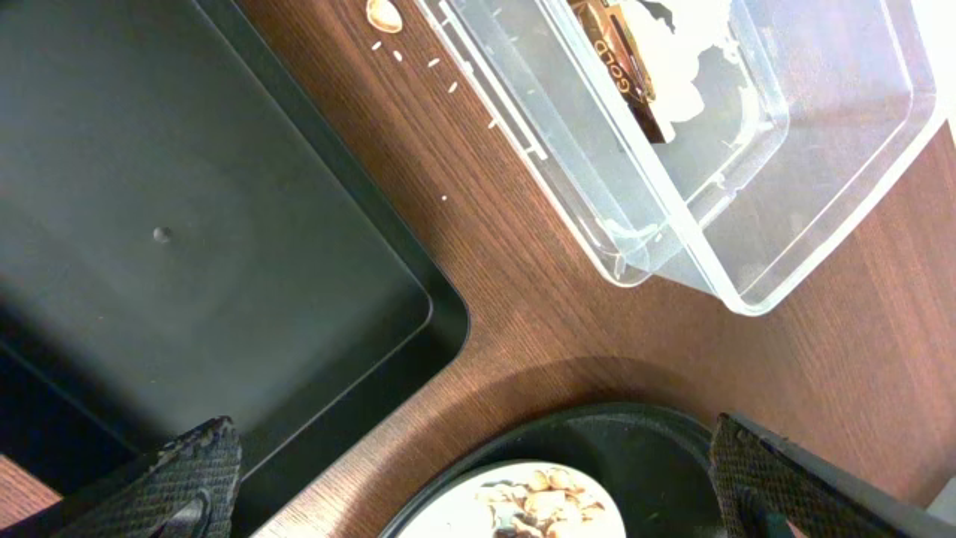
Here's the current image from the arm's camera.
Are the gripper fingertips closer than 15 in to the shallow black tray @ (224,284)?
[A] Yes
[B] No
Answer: A
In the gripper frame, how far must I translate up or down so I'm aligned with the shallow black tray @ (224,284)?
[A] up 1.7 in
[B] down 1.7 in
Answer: B
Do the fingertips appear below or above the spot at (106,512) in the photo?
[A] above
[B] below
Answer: A
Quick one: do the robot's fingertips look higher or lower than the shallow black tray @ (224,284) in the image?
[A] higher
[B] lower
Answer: B
